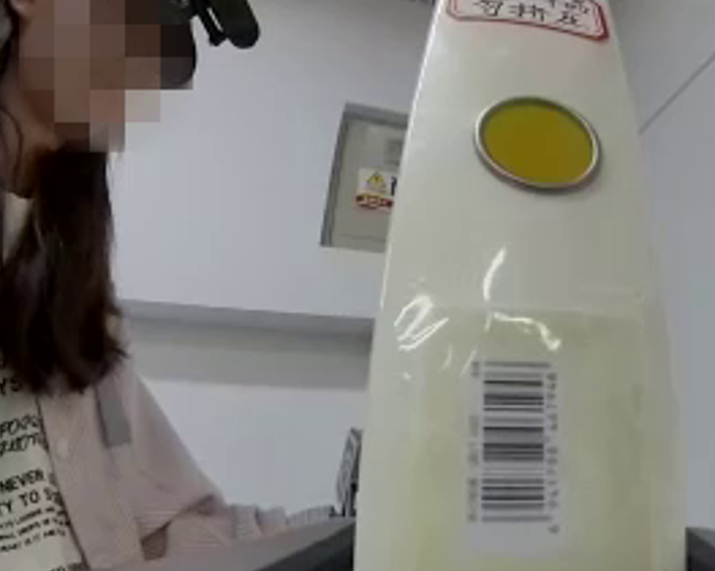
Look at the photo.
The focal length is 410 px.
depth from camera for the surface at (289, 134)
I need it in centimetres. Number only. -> 124.5
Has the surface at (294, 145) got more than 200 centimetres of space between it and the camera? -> no
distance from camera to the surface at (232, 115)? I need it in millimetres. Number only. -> 1261
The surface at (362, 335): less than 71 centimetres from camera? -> no
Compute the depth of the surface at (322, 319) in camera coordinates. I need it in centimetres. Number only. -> 107.0
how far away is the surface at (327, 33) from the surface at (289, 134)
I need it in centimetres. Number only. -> 50.3
